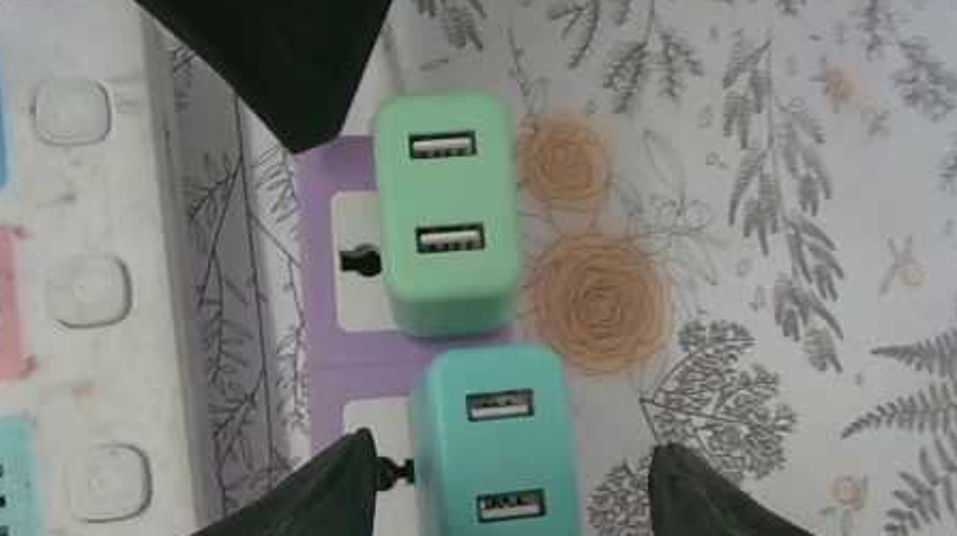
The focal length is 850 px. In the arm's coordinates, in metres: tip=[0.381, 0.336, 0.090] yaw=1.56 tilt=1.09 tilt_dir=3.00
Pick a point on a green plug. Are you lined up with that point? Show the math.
Green plug: pixel (447, 215)
Going straight down, the gripper lands at: (510, 459)
Gap right in the image ≈ -0.012 m
Gap up in the image ≈ 0.044 m
Image right, in the arm's axes = (cos(yaw), sin(yaw)) = (cos(1.56), sin(1.56)) = (0.011, 1.000)
Image up, in the arm's axes = (-sin(yaw), cos(yaw)) = (-1.000, 0.011)
Move = gap right × image right + gap up × image up = -0.012 × (0.011, 1.000) + 0.044 × (-1.000, 0.011) = (-0.044, -0.012) m
New position = tip + move = (0.381, 0.336) + (-0.044, -0.012) = (0.337, 0.324) m
Length of the move = √((-0.044)² + (-0.012)²) = 0.046 m
Lined up (within 0.02 m)? 0.046 ≥ 0.02, so no
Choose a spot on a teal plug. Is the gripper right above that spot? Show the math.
Teal plug: pixel (496, 457)
Going straight down, the gripper lands at: (510, 459)
Gap right in the image ≈ -0.002 m
Gap up in the image ≈ 0.001 m
Image right, in the arm's axes = (cos(yaw), sin(yaw)) = (cos(1.56), sin(1.56)) = (0.011, 1.000)
Image up, in the arm's axes = (-sin(yaw), cos(yaw)) = (-1.000, 0.011)
Move = gap right × image right + gap up × image up = -0.002 × (0.011, 1.000) + 0.001 × (-1.000, 0.011) = (-0.001, -0.002) m
New position = tip + move = (0.381, 0.336) + (-0.001, -0.002) = (0.380, 0.334) m
Length of the move = √((-0.001)² + (-0.002)²) = 0.002 m
Lined up (within 0.02 m)? 0.002 < 0.02, so yes
